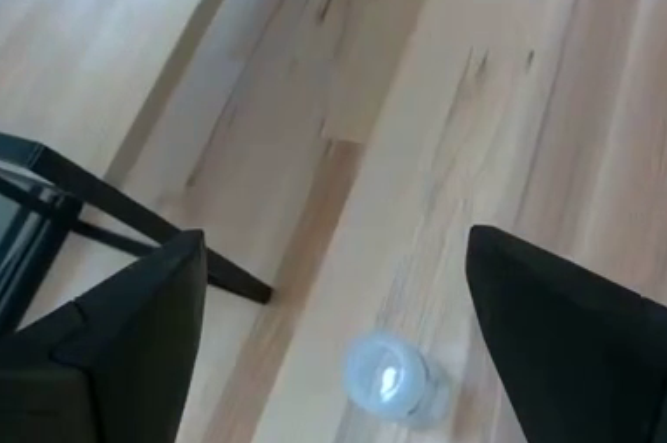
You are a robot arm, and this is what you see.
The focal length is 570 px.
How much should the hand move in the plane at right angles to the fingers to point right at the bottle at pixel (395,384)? Right: 35 mm / down: 109 mm.
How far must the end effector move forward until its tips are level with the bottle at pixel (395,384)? 85 mm.
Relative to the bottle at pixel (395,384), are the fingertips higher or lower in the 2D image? Higher.
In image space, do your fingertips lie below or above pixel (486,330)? Above.
